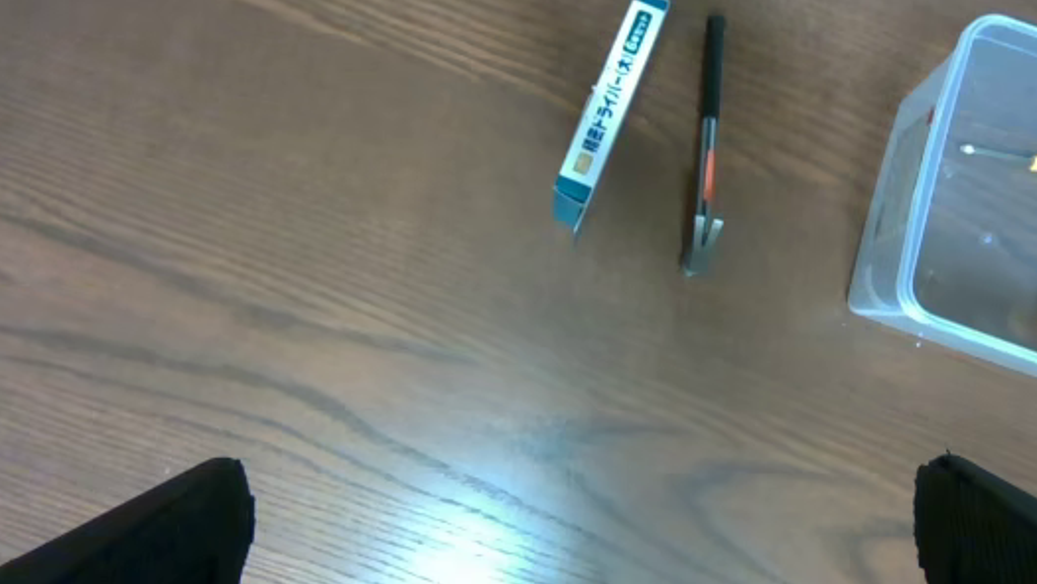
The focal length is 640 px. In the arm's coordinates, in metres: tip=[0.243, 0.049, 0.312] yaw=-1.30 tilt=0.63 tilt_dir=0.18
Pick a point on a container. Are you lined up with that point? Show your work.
Container: at (984, 231)
Where the gripper would land, going straight down: (566, 399)
Gap right in the image ≈ 0.290 m
Gap up in the image ≈ 0.116 m
Image right, in the arm's axes = (cos(yaw), sin(yaw)) = (cos(-1.30), sin(-1.30)) = (0.267, -0.964)
Image up, in the arm's axes = (-sin(yaw), cos(yaw)) = (0.964, 0.267)
Move = gap right × image right + gap up × image up = 0.290 × (0.267, -0.964) + 0.116 × (0.964, 0.267) = (0.189, -0.249) m
Goal = tip + move = (0.243, 0.049) + (0.189, -0.249) = (0.432, -0.200) m
Distance to move = √(0.189² + (-0.249)²) = 0.313 m
Lined up (within 0.02 m)? 0.313 ≥ 0.02, so no
